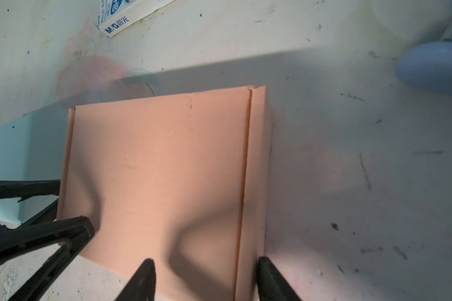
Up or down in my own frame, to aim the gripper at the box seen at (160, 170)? up
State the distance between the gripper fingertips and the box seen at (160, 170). 5.1 centimeters
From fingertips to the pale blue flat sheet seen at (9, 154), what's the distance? 25.2 centimeters
